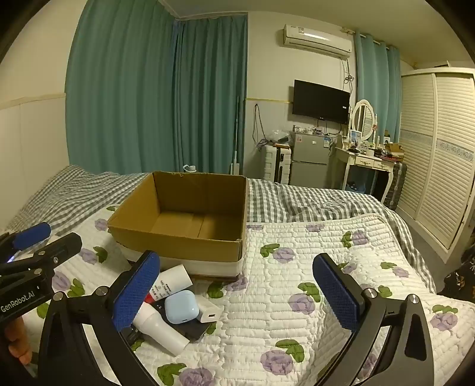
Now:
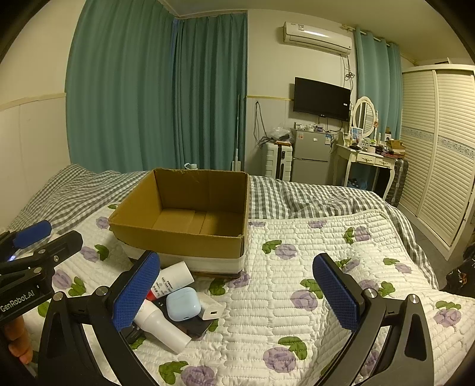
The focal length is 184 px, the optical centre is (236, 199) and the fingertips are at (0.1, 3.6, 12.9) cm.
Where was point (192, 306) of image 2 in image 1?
[190, 309]
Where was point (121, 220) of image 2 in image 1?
[120, 223]
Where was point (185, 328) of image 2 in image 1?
[183, 331]
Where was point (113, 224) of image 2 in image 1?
[112, 226]
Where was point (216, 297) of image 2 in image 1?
[214, 300]
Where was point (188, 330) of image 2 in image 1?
[186, 333]
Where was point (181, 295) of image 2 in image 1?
[179, 298]
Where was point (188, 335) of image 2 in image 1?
[186, 338]
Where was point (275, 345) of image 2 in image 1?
[272, 348]
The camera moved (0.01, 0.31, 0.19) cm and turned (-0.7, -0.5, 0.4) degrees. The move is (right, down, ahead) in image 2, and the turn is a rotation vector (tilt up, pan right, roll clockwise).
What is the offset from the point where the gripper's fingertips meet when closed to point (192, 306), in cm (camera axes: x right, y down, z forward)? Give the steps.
Match in image 1: (190, 309)
Lens distortion: too large to triangulate
Depth by eye ≈ 20.8 cm
Right of the camera ≈ -5.9 cm
Down from the camera ≈ 14.2 cm
From the fingertips = (right, down, depth) - fingertips = (-5.9, 14.2, 20.8) - (0.1, 3.6, 12.9) = (-6.0, 10.6, 7.9) cm
Between the fingers? no
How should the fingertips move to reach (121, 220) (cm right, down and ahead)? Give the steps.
Match in image 1: (120, 223)
Lens distortion: too large to triangulate
Depth by eye ≈ 27.6 cm
Right of the camera ≈ -20.3 cm
Down from the camera ≈ 3.7 cm
From the fingertips = (right, down, depth) - fingertips = (-20.3, 3.7, 27.6) - (0.1, 3.6, 12.9) = (-20.4, 0.1, 14.7) cm
Between the fingers? no
